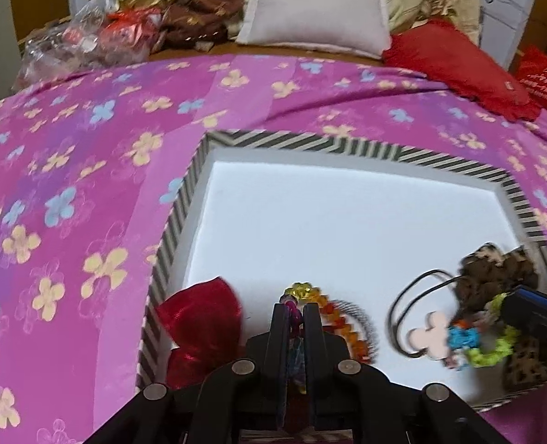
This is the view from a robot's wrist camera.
Need the closer of the brown scrunchie at pixel (495,271) and the red cushion at pixel (459,63) to the camera.
the brown scrunchie

Need depth of the white pillow at pixel (315,7) from the camera. Roughly is fine.
57 centimeters

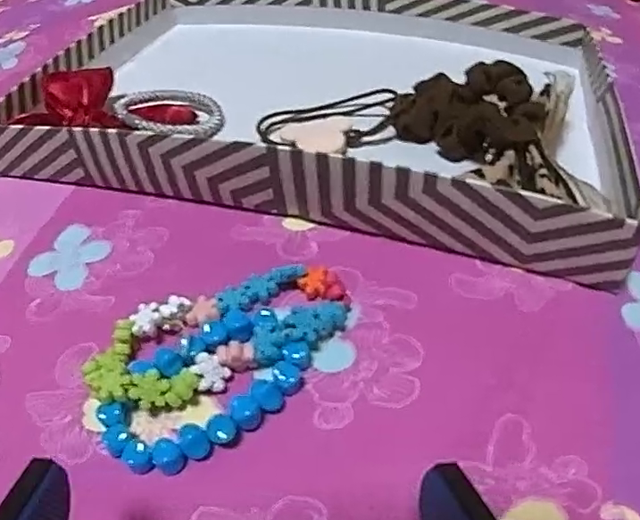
Need depth of the surface at (353,421) from the camera. Roughly is fine.
16 centimeters

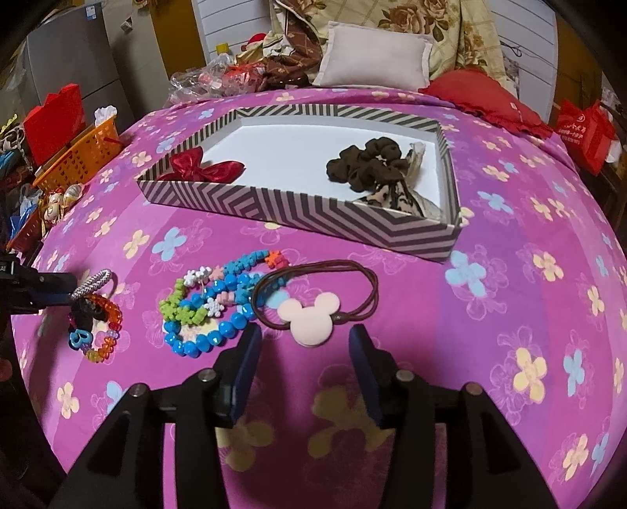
Need depth of the red bow at pixel (223,172) from the camera. Roughly is fine.
24 centimeters

